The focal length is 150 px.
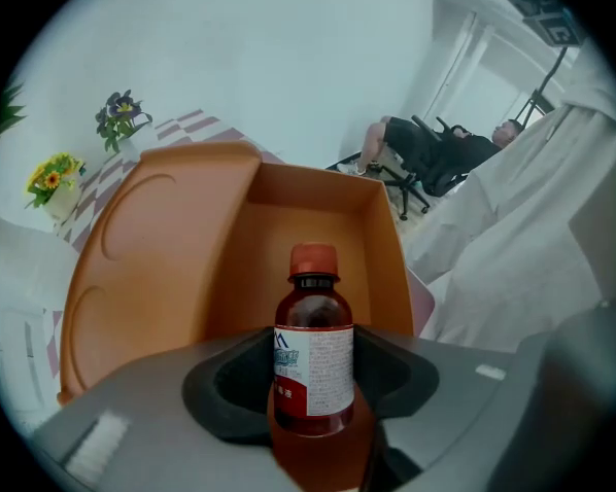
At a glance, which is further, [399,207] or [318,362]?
[399,207]

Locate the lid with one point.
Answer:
[155,256]

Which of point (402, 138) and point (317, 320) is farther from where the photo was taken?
point (402, 138)

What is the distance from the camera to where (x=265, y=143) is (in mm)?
667

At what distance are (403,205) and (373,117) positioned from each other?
750 millimetres

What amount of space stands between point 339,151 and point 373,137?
30.8cm

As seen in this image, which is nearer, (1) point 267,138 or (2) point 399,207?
(1) point 267,138

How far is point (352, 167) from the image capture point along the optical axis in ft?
3.48

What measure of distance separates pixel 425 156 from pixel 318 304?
3.566 feet

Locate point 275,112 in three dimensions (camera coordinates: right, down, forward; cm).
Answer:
(-15.1, -60.2, 57.4)

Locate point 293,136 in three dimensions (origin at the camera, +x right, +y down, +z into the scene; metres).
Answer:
(-0.084, -0.586, 0.734)

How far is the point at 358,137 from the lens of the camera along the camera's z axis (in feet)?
3.43

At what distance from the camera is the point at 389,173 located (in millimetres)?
1100

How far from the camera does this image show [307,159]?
3.041 feet

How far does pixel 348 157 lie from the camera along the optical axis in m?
1.15

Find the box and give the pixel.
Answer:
(315, 210)

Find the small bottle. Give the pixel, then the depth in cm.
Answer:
[312, 342], 7.3 cm

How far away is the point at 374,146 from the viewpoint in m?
0.83

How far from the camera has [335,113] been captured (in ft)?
2.54

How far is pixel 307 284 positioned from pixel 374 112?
1.44 m
